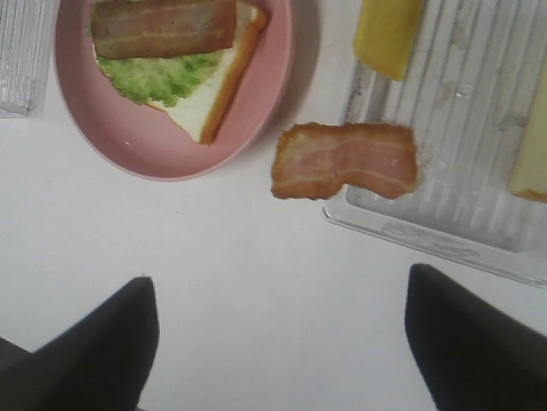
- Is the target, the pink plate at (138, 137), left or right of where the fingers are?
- I'm going with left.
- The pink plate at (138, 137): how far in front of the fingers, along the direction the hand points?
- Still 252mm.
